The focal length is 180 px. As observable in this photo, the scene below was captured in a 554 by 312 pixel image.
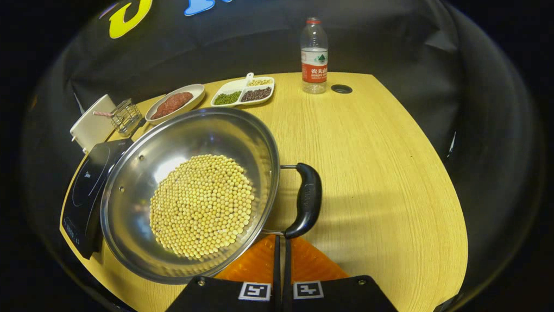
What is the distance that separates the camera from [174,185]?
0.232m

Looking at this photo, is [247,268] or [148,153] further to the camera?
[148,153]

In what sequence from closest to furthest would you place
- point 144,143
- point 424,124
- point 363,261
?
point 363,261, point 144,143, point 424,124

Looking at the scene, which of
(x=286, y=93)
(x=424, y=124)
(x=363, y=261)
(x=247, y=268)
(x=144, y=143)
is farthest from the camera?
(x=424, y=124)

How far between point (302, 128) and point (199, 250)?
0.271 metres

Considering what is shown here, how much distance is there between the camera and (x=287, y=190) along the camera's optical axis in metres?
0.222

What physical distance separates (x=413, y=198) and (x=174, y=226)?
329 millimetres

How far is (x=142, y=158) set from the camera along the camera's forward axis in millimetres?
237

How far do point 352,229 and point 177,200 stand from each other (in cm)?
23.5

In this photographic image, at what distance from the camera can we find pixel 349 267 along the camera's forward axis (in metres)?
0.137

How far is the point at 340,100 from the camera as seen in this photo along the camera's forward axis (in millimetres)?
358

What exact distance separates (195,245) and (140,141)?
0.219 m

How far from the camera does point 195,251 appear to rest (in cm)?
16.0

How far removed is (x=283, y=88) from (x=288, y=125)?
0.178 metres

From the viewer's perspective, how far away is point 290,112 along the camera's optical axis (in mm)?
346

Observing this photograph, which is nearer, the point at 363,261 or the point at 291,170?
the point at 363,261

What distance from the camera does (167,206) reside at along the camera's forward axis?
0.208 metres

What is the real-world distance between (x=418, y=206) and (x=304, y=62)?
1.252ft

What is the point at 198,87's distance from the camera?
487 millimetres

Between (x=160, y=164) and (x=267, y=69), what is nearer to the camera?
(x=160, y=164)

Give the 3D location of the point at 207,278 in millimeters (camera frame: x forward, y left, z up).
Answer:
(65, 38, -72)

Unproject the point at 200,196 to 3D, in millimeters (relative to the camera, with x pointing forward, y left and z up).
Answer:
(215, 104, -61)

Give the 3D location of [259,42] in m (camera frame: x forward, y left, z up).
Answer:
(0.435, 0.055, 0.403)
